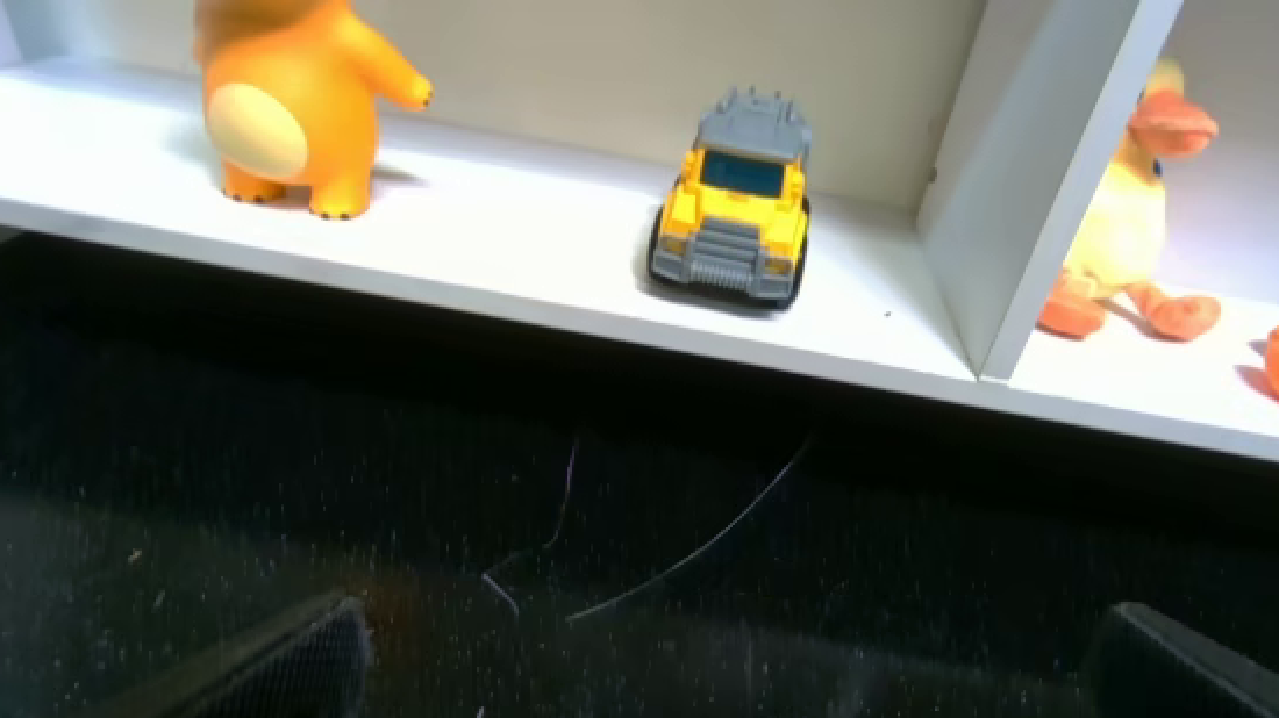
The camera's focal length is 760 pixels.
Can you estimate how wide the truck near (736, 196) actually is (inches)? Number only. 2.0
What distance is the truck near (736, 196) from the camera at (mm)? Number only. 287
